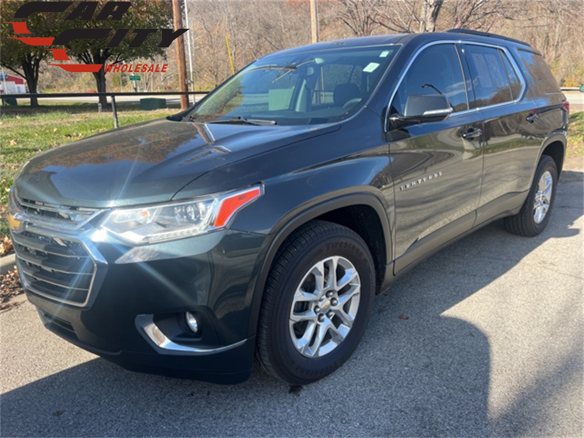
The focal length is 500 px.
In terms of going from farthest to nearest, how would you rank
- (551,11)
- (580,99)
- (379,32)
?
1. (580,99)
2. (379,32)
3. (551,11)

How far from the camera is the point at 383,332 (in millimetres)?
3264

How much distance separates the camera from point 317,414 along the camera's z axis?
2.50m

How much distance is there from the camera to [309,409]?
8.34 ft

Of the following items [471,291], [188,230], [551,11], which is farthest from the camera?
[551,11]

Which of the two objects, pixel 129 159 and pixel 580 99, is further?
pixel 580 99

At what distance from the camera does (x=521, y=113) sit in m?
4.32

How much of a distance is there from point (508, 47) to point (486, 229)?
6.11ft

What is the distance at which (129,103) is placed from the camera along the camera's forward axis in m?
28.5

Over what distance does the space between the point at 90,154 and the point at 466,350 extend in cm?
247

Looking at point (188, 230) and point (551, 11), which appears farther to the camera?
point (551, 11)

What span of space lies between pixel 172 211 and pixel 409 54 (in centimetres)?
204

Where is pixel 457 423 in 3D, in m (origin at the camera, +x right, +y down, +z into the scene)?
(0.79, 0.98, 2.41)

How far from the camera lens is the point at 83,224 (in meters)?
2.22

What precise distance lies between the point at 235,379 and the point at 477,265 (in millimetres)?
2734

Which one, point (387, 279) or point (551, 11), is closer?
point (387, 279)

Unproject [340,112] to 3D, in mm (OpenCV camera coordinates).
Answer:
(293, -652, 3057)

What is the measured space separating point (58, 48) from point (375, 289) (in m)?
29.0

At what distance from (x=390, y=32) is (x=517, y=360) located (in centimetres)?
1002

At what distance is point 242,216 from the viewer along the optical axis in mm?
2225

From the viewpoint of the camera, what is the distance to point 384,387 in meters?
2.69

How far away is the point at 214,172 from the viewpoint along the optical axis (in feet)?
7.44

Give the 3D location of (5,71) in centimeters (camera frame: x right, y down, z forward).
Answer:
(-2192, -1128, 3834)
